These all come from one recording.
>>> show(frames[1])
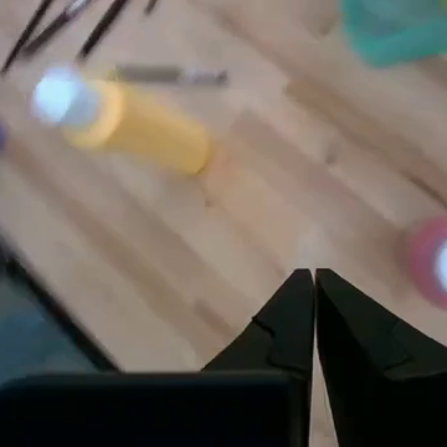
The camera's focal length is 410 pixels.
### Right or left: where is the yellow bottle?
Left

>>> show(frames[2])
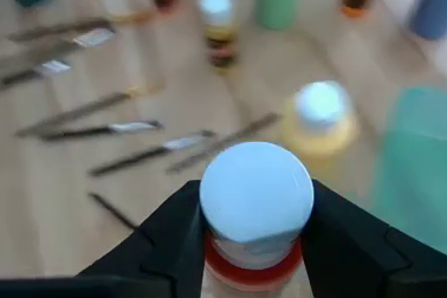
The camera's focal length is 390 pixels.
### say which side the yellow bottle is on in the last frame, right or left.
Right

